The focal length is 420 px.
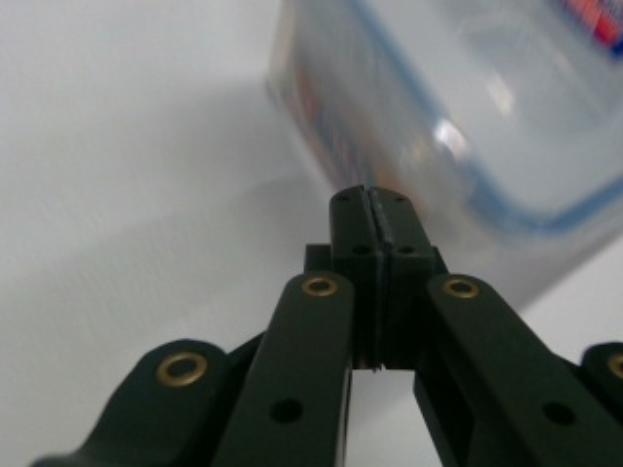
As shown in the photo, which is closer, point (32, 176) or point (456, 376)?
point (456, 376)

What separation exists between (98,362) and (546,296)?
0.544ft

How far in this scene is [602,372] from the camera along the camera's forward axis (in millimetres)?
58

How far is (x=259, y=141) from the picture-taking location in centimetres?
16.5

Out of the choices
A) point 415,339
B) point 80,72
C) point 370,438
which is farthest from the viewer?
point 80,72

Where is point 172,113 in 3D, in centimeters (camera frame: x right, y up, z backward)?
(-5.1, 4.5, -16.0)

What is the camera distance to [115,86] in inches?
6.25

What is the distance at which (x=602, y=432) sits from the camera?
1.85 inches

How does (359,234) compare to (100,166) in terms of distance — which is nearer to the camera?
(359,234)

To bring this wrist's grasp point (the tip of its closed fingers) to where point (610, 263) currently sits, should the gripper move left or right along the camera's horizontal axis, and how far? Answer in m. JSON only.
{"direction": "right", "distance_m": 0.129}

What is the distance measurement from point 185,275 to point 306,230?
44 mm

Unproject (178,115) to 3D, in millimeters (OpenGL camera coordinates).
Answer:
(-49, 44, -161)

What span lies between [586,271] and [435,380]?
149 mm

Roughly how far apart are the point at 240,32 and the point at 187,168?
7.4cm

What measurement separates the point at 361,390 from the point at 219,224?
0.07m

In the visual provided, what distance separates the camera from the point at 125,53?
0.17m

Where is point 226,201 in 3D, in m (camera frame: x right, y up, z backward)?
(-0.030, 0.011, -0.151)

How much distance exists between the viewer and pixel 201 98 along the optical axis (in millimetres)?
166

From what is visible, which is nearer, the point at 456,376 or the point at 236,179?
the point at 456,376

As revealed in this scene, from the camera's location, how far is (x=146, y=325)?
0.13 m

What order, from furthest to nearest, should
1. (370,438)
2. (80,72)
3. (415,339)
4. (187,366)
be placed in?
(80,72) > (370,438) > (415,339) > (187,366)

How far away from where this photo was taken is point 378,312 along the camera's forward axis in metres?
0.09

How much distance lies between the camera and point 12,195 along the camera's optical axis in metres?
0.13

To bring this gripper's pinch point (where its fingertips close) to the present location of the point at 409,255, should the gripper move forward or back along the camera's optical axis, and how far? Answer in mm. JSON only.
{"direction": "back", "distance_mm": 25}

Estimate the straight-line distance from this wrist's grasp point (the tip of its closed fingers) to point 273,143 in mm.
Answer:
72

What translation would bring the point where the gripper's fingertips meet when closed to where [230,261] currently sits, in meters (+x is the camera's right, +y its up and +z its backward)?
(-0.038, -0.014, -0.035)

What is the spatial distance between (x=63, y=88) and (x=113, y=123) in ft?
0.07
